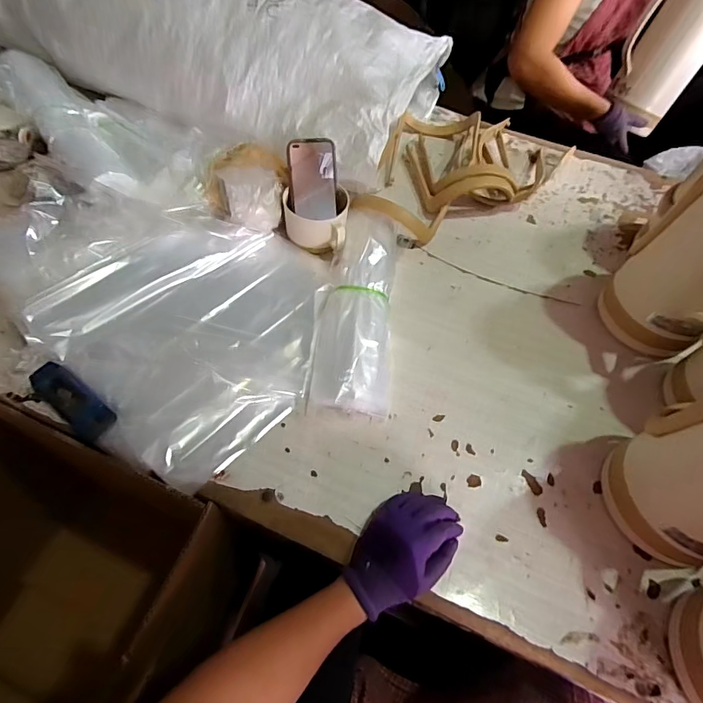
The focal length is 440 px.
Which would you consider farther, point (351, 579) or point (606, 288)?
point (606, 288)

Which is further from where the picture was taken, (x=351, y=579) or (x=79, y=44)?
(x=79, y=44)

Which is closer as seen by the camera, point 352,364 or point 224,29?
point 352,364

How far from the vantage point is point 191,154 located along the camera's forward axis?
709 millimetres

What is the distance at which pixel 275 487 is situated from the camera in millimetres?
547

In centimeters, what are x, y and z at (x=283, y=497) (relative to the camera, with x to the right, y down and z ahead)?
(-8.5, 18.2, 54.3)

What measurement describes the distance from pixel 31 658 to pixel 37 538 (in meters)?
0.288

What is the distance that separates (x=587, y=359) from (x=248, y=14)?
799 mm

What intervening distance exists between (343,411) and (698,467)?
0.407m

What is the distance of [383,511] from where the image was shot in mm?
514

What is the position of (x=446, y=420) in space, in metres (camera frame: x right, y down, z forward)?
(0.133, 0.098, 0.620)

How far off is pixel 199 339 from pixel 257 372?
0.097m

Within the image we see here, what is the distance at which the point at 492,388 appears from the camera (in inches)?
25.68

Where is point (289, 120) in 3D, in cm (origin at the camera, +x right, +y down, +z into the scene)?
(-10.7, -39.7, 75.3)

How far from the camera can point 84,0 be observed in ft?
2.488

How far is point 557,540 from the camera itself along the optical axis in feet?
1.794

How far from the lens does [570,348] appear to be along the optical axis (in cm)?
70.9

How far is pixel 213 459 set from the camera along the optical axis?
558mm

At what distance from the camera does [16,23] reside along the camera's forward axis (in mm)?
815

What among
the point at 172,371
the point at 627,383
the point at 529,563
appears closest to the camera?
the point at 529,563

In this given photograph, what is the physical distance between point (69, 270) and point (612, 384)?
0.843m

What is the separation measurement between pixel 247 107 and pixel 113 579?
1.175m

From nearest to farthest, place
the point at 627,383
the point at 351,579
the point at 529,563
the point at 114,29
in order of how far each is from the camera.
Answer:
the point at 351,579 < the point at 529,563 < the point at 627,383 < the point at 114,29
